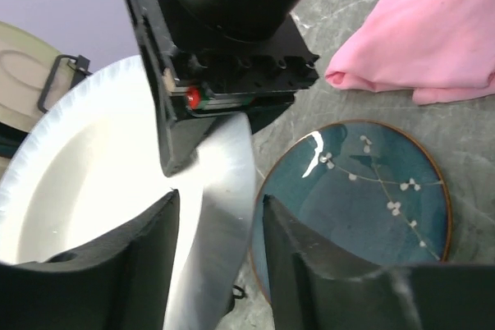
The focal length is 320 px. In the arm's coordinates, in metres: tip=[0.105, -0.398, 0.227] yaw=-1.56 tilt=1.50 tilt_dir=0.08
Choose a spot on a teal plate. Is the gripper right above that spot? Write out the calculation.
Teal plate: at (359, 181)
Spot straight below the gripper: (221, 200)
Error right in the image ~ -0.008 m (measured in the arm's xy plane; from this camera angle, the point appears right of the landing spot)
Error up in the image ~ 0.101 m
Image right, in the arm's axes = (cos(yaw), sin(yaw)) = (cos(-1.56), sin(-1.56)) = (0.011, -1.000)
Image up, in the arm's axes = (-sin(yaw), cos(yaw)) = (1.000, 0.011)
Move = error right * image right + error up * image up = -0.008 * (0.011, -1.000) + 0.101 * (1.000, 0.011) = (0.101, 0.009) m
New position = tip + move = (0.105, -0.398) + (0.101, 0.009) = (0.206, -0.389) m
Distance to move = sqrt(0.101**2 + 0.009**2) = 0.101 m
Lined up (within 0.02 m)? 0.101 >= 0.02, so no
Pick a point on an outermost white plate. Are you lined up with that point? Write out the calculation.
Outermost white plate: at (84, 172)
Spot straight below the gripper: (221, 200)
Error right in the image ~ -0.119 m
Error up in the image ~ 0.055 m
Image right, in the arm's axes = (cos(yaw), sin(yaw)) = (cos(-1.56), sin(-1.56)) = (0.011, -1.000)
Image up, in the arm's axes = (-sin(yaw), cos(yaw)) = (1.000, 0.011)
Move = error right * image right + error up * image up = -0.119 * (0.011, -1.000) + 0.055 * (1.000, 0.011) = (0.054, 0.120) m
New position = tip + move = (0.105, -0.398) + (0.054, 0.120) = (0.159, -0.278) m
Distance to move = sqrt(0.054**2 + 0.120**2) = 0.132 m
Lined up (within 0.02 m)? 0.132 >= 0.02, so no
